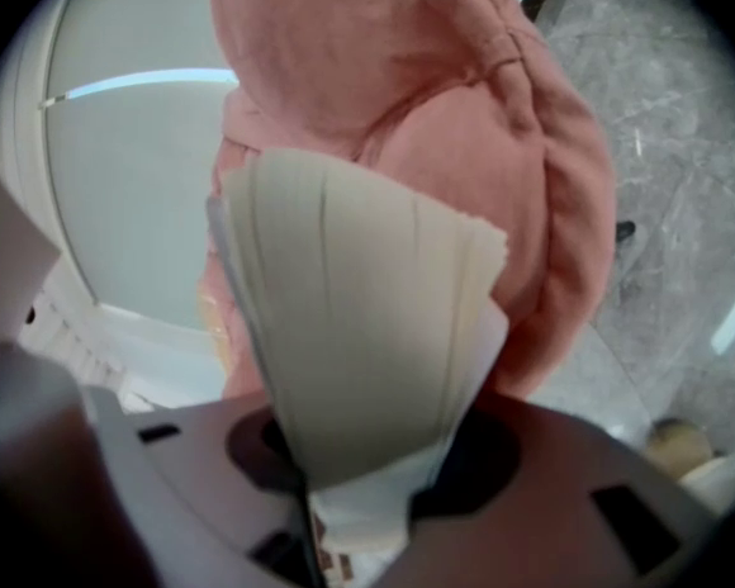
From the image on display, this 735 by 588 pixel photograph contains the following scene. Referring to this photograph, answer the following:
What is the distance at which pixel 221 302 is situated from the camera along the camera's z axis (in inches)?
18.37

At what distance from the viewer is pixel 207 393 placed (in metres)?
1.642

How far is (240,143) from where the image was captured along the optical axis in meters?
0.355

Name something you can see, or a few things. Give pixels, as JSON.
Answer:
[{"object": "cream page block", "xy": [355, 309]}]

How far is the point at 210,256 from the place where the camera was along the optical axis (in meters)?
0.513

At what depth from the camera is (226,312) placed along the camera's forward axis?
0.467 m

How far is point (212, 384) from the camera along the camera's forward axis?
1.525 meters

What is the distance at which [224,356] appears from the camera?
3.664ft
